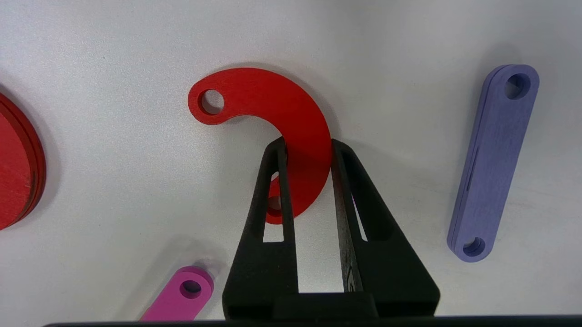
I'd like the distance from the camera to the purple strip. Measure in millimetres.

122 mm

How long would the purple strip be if I held it up to a ruler, in millimetres?

87 mm

